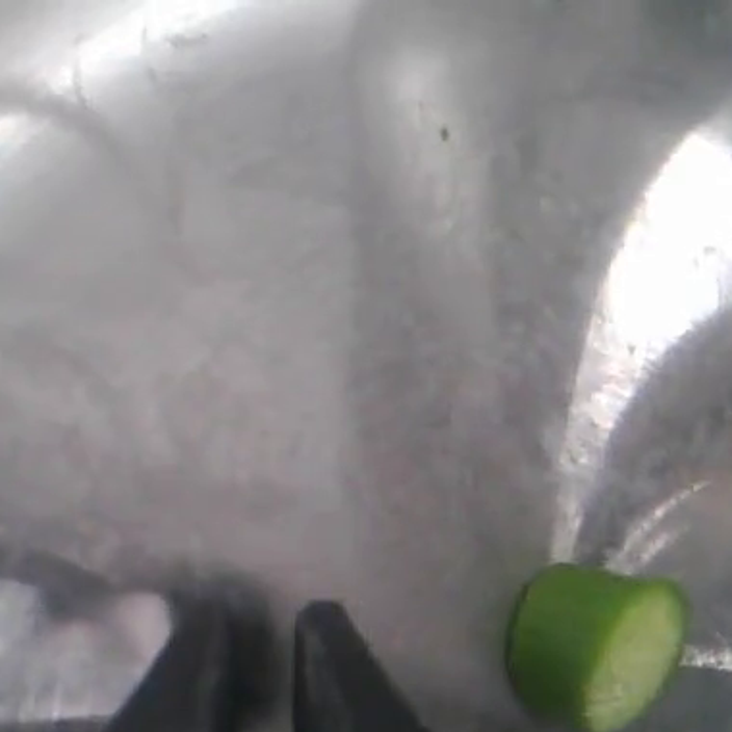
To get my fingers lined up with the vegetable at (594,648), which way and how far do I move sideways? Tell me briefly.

Looks like 4.5 centimetres right.

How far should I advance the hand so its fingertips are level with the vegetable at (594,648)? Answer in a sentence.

That'd be 1.0 centimetres.

